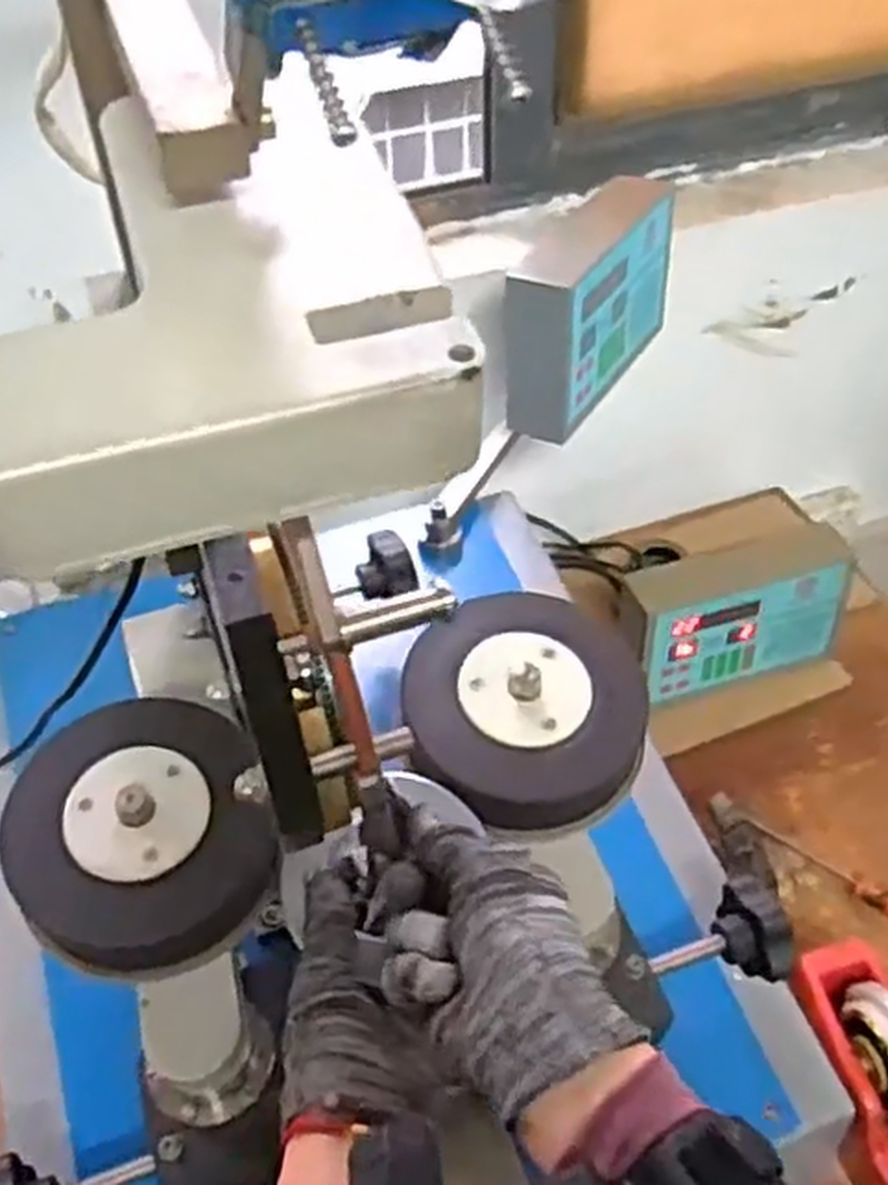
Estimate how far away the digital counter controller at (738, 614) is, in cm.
107.2
